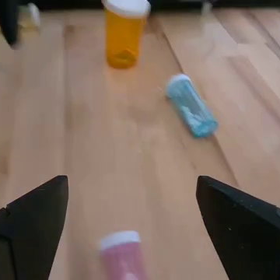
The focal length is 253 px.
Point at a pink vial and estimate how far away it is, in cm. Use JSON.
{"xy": [121, 252], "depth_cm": 15.2}
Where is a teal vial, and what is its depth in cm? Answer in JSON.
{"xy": [191, 105], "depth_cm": 23.9}
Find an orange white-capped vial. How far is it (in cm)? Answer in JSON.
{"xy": [125, 31], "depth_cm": 26.1}
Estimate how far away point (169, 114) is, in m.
0.250
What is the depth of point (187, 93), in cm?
24.4
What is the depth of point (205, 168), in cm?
21.2
